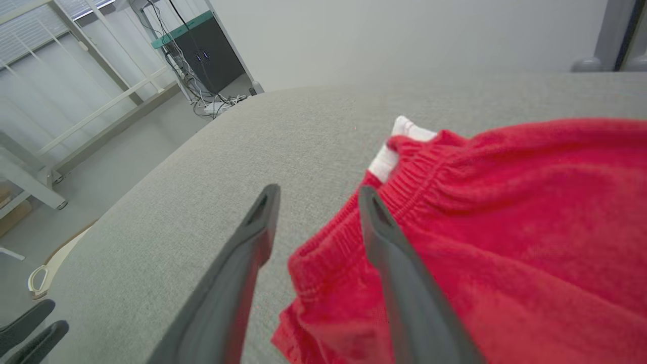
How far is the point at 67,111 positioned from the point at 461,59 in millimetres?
2847

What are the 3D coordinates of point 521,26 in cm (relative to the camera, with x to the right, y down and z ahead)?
(35.6, -27.3, 42.4)

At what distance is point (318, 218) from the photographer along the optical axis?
196 mm

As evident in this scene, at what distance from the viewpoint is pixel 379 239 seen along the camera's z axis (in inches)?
3.20

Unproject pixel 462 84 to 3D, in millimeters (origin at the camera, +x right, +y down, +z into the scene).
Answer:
(158, -107, 276)

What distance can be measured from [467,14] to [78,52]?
9.226 feet

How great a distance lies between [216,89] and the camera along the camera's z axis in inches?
70.23

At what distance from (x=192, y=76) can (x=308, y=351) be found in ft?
6.46

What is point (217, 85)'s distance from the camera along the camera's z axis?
5.846 ft

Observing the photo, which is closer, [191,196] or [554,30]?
[191,196]

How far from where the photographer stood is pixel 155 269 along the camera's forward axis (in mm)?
230

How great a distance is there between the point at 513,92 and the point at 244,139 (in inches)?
12.73

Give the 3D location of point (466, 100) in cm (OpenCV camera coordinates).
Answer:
(14.5, -7.9, 24.5)

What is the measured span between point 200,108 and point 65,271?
70.54 inches

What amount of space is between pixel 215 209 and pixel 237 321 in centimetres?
21.5

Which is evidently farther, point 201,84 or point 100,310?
point 201,84

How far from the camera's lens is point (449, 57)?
1.742 feet

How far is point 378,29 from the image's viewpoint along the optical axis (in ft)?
1.90

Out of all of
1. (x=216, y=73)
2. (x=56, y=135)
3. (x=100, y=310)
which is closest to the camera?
(x=100, y=310)

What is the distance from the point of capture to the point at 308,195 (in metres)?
0.22

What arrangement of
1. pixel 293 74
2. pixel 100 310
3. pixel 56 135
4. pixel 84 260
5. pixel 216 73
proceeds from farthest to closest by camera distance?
pixel 56 135, pixel 216 73, pixel 293 74, pixel 84 260, pixel 100 310

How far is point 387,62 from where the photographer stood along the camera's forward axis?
623 millimetres

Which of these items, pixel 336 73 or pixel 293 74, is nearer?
pixel 336 73
